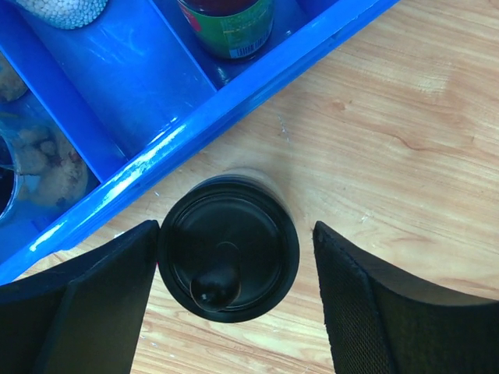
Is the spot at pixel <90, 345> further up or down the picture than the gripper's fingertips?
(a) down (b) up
a

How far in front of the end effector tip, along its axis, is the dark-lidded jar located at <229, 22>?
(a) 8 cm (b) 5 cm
a

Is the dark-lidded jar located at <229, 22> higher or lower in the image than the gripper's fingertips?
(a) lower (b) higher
b

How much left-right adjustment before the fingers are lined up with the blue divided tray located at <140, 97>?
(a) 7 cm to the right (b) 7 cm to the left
b

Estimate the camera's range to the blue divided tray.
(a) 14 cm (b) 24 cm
b

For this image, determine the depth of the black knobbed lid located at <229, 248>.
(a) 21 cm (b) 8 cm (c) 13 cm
c

